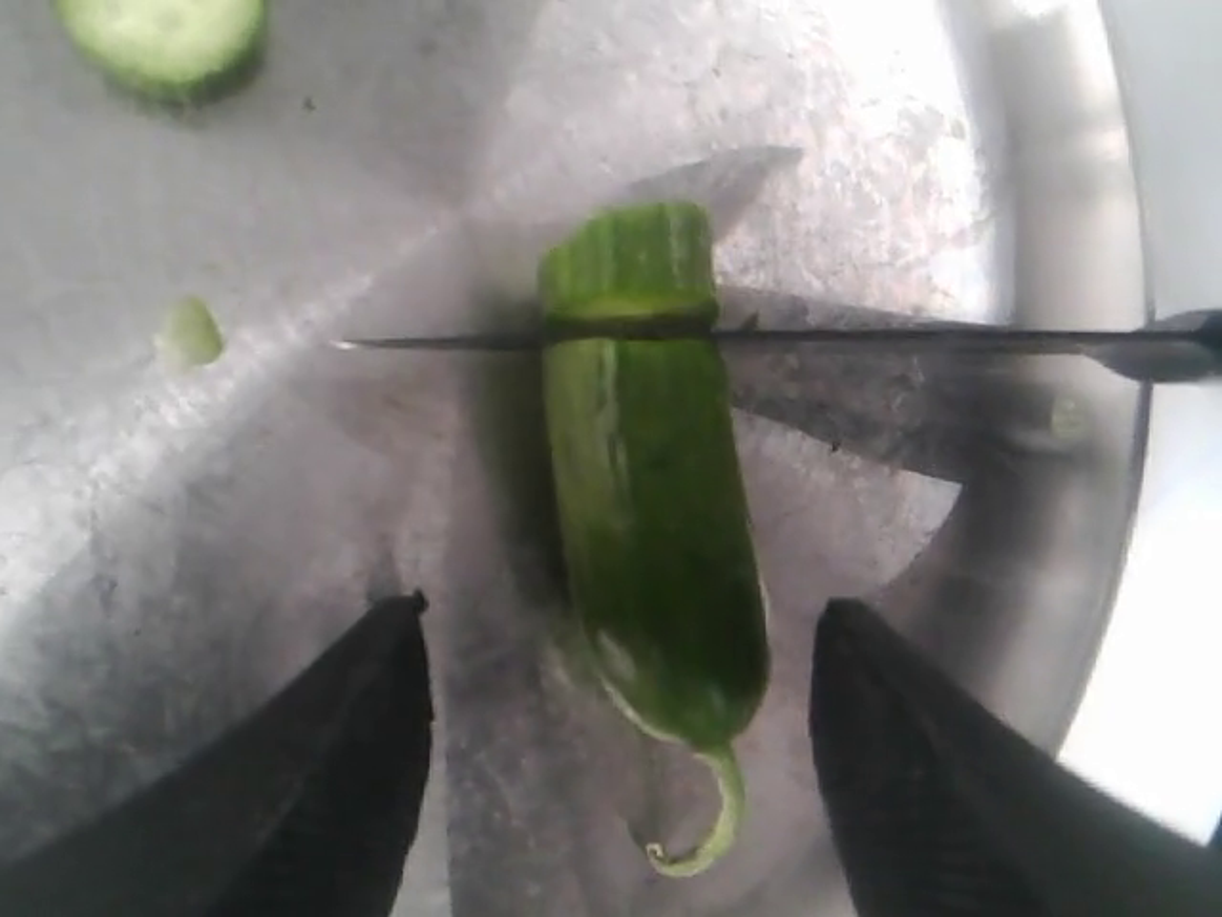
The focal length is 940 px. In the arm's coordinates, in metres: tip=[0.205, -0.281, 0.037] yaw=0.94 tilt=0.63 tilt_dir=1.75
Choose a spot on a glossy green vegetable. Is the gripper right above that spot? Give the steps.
Glossy green vegetable: at (650, 516)
Where the gripper would land: (621, 666)
Error right in the image ≈ -0.004 m
Error up in the image ≈ 0.019 m
Image right, in the arm's axes = (cos(yaw), sin(yaw)) = (cos(0.94), sin(0.94)) = (0.590, 0.808)
Image up, in the arm's axes = (-sin(yaw), cos(yaw)) = (-0.808, 0.590)
Move = error right × image right + error up × image up = -0.004 × (0.590, 0.808) + 0.019 × (-0.808, 0.590) = (-0.018, 0.008) m
Target = tip + move = (0.205, -0.281) + (-0.018, 0.008) = (0.187, -0.273) m
Length of the move = √((-0.018)² + 0.008²) = 0.01970 m
Lined up (within 0.02 m)? 0.01970 < 0.02, so yes
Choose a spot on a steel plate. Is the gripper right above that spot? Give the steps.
Steel plate: at (308, 440)
Where the gripper would land: (621, 666)
Error right in the image ≈ -0.038 m
Error up in the image ≈ 0.028 m
Image right, in the arm's axes = (cos(yaw), sin(yaw)) = (cos(0.94), sin(0.94)) = (0.590, 0.808)
Image up, in the arm's axes = (-sin(yaw), cos(yaw)) = (-0.808, 0.590)
Move = error right × image right + error up × image up = -0.038 × (0.590, 0.808) + 0.028 × (-0.808, 0.590) = (-0.045, -0.014) m
Target = tip + move = (0.205, -0.281) + (-0.045, -0.014) = (0.160, -0.295) m
Length of the move = √((-0.045)² + (-0.014)²) = 0.047 m
Lined up (within 0.02 m)? 0.047 ≥ 0.02, so no
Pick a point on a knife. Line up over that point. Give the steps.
Knife: at (821, 342)
Where the gripper would land: (621, 666)
Error right in the image ≈ 0.038 m
Error up in the image ≈ 0.045 m
Image right, in the arm's axes = (cos(yaw), sin(yaw)) = (cos(0.94), sin(0.94)) = (0.590, 0.808)
Image up, in the arm's axes = (-sin(yaw), cos(yaw)) = (-0.808, 0.590)
Move = error right × image right + error up × image up = 0.038 × (0.590, 0.808) + 0.045 × (-0.808, 0.590) = (-0.014, 0.057) m
Target = tip + move = (0.205, -0.281) + (-0.014, 0.057) = (0.191, -0.224) m
Length of the move = √((-0.014)² + 0.057²) = 0.059 m
Lined up before the move (within 0.02 m)? 0.059 ≥ 0.02, so no
